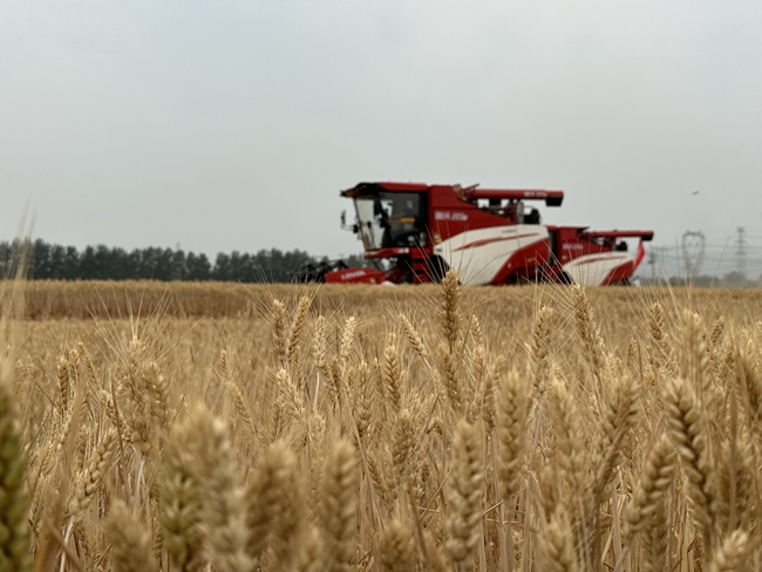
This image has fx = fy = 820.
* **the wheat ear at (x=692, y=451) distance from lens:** 16.8 inches
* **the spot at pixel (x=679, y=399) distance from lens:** 16.8 inches
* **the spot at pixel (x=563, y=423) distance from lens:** 16.9 inches
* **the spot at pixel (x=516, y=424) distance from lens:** 16.9 inches
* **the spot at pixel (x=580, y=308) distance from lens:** 18.4 inches
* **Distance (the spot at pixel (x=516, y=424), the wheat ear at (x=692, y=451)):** 3.6 inches
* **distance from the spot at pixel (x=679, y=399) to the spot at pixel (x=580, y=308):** 2.9 inches
